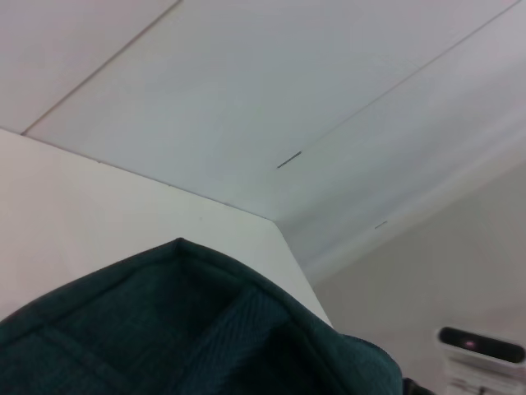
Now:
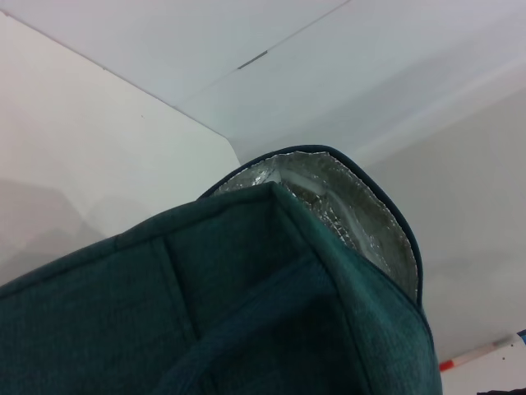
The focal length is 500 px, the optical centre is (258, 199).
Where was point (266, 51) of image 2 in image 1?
[300, 152]
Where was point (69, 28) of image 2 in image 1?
[144, 163]
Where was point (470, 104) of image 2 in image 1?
[504, 162]
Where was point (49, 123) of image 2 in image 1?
[135, 242]
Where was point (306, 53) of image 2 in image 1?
[335, 148]
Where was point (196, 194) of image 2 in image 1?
hidden
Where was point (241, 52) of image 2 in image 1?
[278, 156]
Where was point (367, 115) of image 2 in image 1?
[401, 185]
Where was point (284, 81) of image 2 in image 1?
[318, 171]
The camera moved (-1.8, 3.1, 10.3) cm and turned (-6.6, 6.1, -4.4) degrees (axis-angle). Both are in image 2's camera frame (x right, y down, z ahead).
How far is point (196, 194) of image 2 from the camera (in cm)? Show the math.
Match in image 1: hidden, so can't triangulate
Estimated depth ≈ 59.9 cm
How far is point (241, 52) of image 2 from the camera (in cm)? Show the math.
Match in image 1: (278, 156)
Lens distortion: small
Corrected for the turn = (278, 156) rotated by (6.6, -6.1, 4.4) degrees = (230, 97)
Disparity in y = 97 - 52 = 45 px
Pixels from centre = 97 - 199 = -102 px
Depth = (focal length * move down - pixels from centre * move ahead) / disparity = (500 * 3.1 - (-102) * 10.3) / 45 = (1550 - (-1050.6)) / 45 = 2600.6 / 45 = 57.8 cm
